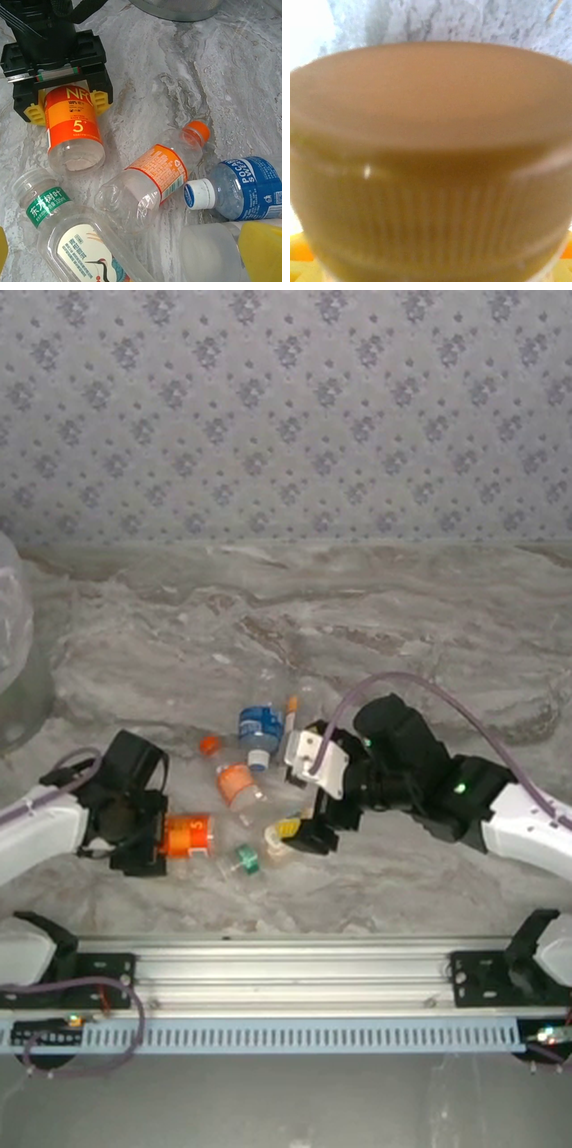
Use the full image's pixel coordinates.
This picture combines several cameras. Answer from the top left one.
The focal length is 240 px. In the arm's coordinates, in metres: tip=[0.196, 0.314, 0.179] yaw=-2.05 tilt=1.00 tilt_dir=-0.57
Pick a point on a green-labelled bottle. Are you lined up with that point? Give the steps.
Green-labelled bottle: pixel (43, 203)
Going straight down, the gripper lands at: (104, 262)
Gap right in the picture: about -0.054 m
Gap up in the picture: about 0.048 m
Picture right, in the arm's axes = (cos(yaw), sin(yaw)) = (cos(-2.05), sin(-2.05)) = (-0.461, -0.887)
Picture up, in the arm's axes = (-sin(yaw), cos(yaw)) = (0.887, -0.461)
Move = gap right * picture right + gap up * picture up = -0.054 * (-0.461, -0.887) + 0.048 * (0.887, -0.461) = (0.067, 0.026) m
New position = tip + move = (0.196, 0.314) + (0.067, 0.026) = (0.263, 0.340) m
Distance to move = sqrt(0.067^2 + 0.026^2) = 0.072 m
Lined up (within 0.02 m)? 0.072 >= 0.02, so no
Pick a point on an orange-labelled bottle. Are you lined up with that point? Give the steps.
Orange-labelled bottle: pixel (74, 136)
Going straight down, the gripper lands at: (104, 262)
Gap right in the picture: about -0.033 m
Gap up in the picture: about 0.108 m
Picture right, in the arm's axes = (cos(yaw), sin(yaw)) = (cos(-2.05), sin(-2.05)) = (-0.461, -0.887)
Picture up, in the arm's axes = (-sin(yaw), cos(yaw)) = (0.887, -0.461)
Move = gap right * picture right + gap up * picture up = -0.033 * (-0.461, -0.887) + 0.108 * (0.887, -0.461) = (0.111, -0.021) m
New position = tip + move = (0.196, 0.314) + (0.111, -0.021) = (0.307, 0.293) m
Distance to move = sqrt(0.111^2 + (-0.021)^2) = 0.113 m
Lined up (within 0.02 m)? 0.113 >= 0.02, so no
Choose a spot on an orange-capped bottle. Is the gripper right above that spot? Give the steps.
Orange-capped bottle: pixel (152, 179)
Going straight down, the gripper lands at: (104, 262)
Gap right in the picture: about 0.042 m
Gap up in the picture: about 0.069 m
Picture right, in the arm's axes = (cos(yaw), sin(yaw)) = (cos(-2.05), sin(-2.05)) = (-0.461, -0.887)
Picture up, in the arm's axes = (-sin(yaw), cos(yaw)) = (0.887, -0.461)
Move = gap right * picture right + gap up * picture up = 0.042 * (-0.461, -0.887) + 0.069 * (0.887, -0.461) = (0.042, -0.069) m
New position = tip + move = (0.196, 0.314) + (0.042, -0.069) = (0.238, 0.245) m
Distance to move = sqrt(0.042^2 + (-0.069)^2) = 0.081 m
Lined up (within 0.02 m)? 0.081 >= 0.02, so no
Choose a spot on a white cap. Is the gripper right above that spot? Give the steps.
White cap: pixel (202, 194)
Going straight down, the gripper lands at: (104, 262)
Gap right in the picture: about 0.096 m
Gap up in the picture: about 0.062 m
Picture right, in the arm's axes = (cos(yaw), sin(yaw)) = (cos(-2.05), sin(-2.05)) = (-0.461, -0.887)
Picture up, in the arm's axes = (-sin(yaw), cos(yaw)) = (0.887, -0.461)
Move = gap right * picture right + gap up * picture up = 0.096 * (-0.461, -0.887) + 0.062 * (0.887, -0.461) = (0.011, -0.114) m
New position = tip + move = (0.196, 0.314) + (0.011, -0.114) = (0.207, 0.200) m
Distance to move = sqrt(0.011^2 + (-0.114)^2) = 0.115 m
Lined up (within 0.02 m)? 0.115 >= 0.02, so no
